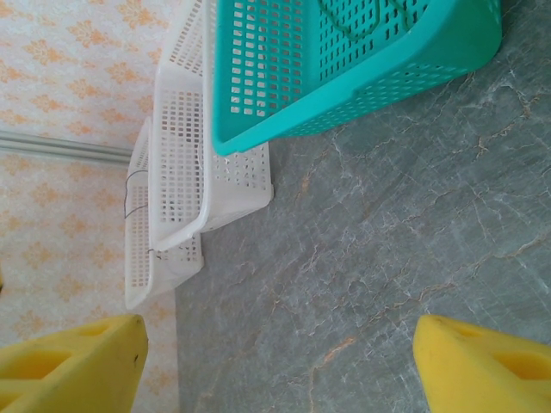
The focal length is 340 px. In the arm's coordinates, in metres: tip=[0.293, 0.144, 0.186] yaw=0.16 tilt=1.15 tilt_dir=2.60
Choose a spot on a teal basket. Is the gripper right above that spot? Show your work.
Teal basket: pixel (344, 85)
Going straight down, the gripper lands: right of the picture
Error right in the picture ≈ -0.038 m
Error up in the picture ≈ 0.110 m
Picture right, in the arm's axes = (cos(yaw), sin(yaw)) = (cos(0.16), sin(0.16)) = (0.987, 0.159)
Picture up, in the arm's axes = (-sin(yaw), cos(yaw)) = (-0.159, 0.987)
Move = error right * picture right + error up * picture up = -0.038 * (0.987, 0.159) + 0.110 * (-0.159, 0.987) = (-0.055, 0.103) m
Goal = tip + move = (0.293, 0.144) + (-0.055, 0.103) = (0.238, 0.247) m
Length of the move = sqrt((-0.055)^2 + 0.103^2) = 0.117 m
Lined up (within 0.02 m)? 0.117 >= 0.02, so no
